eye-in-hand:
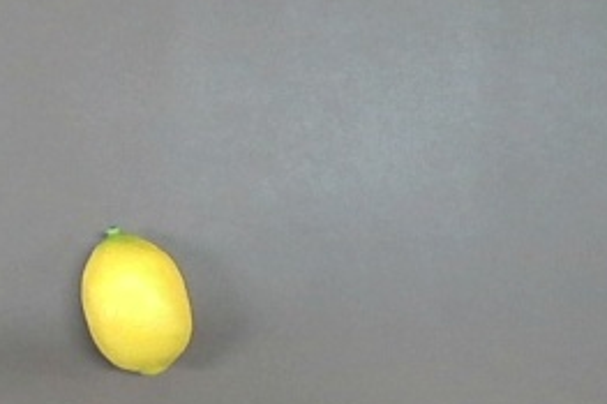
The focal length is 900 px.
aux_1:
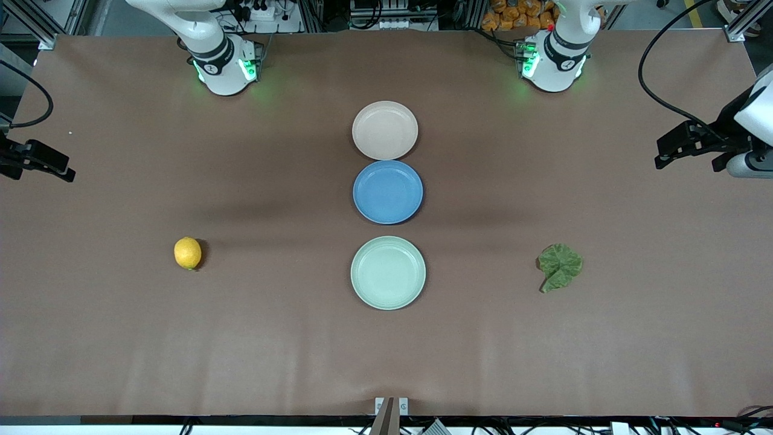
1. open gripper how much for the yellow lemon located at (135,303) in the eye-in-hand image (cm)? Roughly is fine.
8
